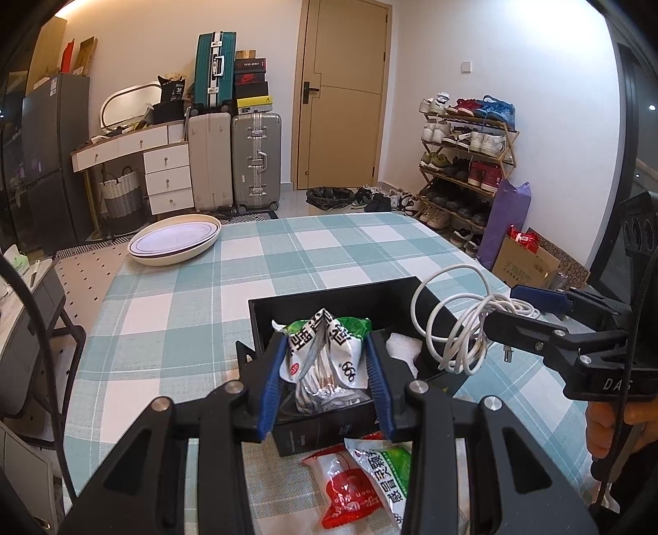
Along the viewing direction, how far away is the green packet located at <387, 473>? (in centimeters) The green packet located at <387, 473> sits about 12.8 cm away.
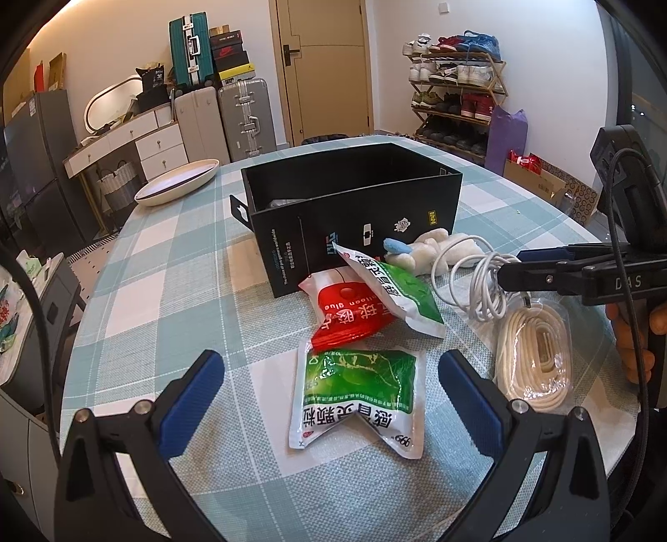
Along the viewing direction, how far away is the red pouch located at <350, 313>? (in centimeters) The red pouch located at <350, 313> sits about 15.0 cm away.
